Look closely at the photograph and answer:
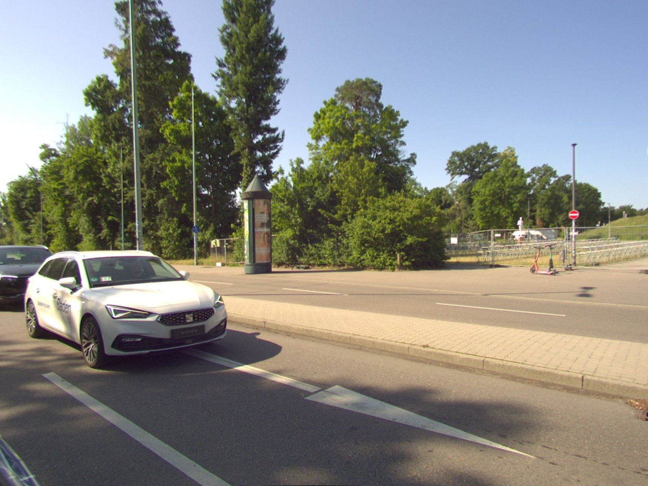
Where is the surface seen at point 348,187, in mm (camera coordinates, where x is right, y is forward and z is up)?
(1476, 24396, 3259)

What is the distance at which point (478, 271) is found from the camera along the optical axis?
20199mm

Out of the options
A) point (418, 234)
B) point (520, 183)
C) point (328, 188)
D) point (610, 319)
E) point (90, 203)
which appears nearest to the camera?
point (610, 319)

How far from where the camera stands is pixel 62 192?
163ft

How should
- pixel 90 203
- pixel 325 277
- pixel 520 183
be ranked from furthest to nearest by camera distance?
pixel 520 183 > pixel 90 203 > pixel 325 277

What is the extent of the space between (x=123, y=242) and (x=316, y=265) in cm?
2692

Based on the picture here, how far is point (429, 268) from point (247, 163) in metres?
18.5

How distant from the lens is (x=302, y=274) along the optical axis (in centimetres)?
2168

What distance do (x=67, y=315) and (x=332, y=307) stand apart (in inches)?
237

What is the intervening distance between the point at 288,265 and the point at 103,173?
2970 centimetres

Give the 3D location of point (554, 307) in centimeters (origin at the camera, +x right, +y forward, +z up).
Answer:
(576, 1024, -156)

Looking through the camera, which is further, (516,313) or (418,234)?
(418,234)

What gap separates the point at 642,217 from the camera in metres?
73.8

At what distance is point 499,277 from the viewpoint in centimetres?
1763

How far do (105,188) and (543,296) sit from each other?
4476cm

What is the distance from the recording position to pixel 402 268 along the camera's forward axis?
21.5 m

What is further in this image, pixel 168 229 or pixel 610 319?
pixel 168 229

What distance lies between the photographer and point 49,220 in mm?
62612

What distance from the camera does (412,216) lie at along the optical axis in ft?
70.3

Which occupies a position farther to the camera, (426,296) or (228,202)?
(228,202)

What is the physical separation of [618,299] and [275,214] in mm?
18670

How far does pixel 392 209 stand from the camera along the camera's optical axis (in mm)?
22441

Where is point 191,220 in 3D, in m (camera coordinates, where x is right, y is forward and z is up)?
(-12.62, 38.35, 2.12)
